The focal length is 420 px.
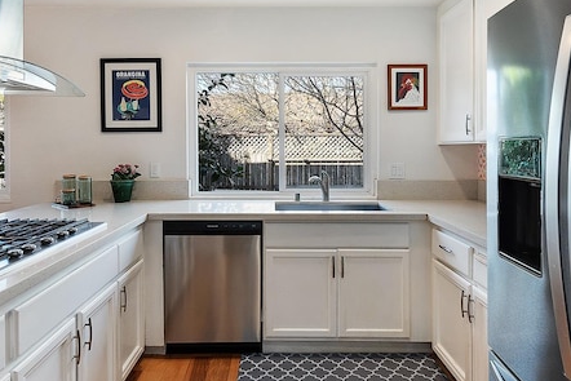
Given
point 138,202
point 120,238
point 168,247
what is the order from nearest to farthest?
1. point 120,238
2. point 168,247
3. point 138,202

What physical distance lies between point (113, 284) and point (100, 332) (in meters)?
0.24

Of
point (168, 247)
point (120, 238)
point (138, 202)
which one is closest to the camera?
point (120, 238)

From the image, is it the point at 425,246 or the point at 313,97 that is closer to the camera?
the point at 425,246

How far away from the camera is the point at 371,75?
3189 millimetres

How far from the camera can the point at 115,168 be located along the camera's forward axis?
9.74 ft

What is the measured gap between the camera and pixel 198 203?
2.96 m

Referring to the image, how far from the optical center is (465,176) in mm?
3180

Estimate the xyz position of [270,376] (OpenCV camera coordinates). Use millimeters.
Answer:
(-88, 1014, 2369)

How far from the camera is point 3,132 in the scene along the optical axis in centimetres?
300

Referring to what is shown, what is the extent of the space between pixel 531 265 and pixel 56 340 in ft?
4.92

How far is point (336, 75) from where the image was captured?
3222 millimetres

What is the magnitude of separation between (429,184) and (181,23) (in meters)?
2.17

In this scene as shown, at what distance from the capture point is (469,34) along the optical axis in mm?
2585

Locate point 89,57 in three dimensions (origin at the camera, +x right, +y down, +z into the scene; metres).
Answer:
(-1.45, -0.98, 2.98)

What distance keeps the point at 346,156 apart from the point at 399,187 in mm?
451

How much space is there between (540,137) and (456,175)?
2131 millimetres

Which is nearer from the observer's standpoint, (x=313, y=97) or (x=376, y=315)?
(x=376, y=315)

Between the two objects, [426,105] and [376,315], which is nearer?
[376,315]

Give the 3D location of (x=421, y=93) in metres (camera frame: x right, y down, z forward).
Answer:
(0.99, -0.72, 3.14)

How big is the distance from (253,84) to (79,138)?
4.49ft

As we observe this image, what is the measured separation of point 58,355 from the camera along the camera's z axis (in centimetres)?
146

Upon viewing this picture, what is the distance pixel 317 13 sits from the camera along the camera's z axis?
3.06m
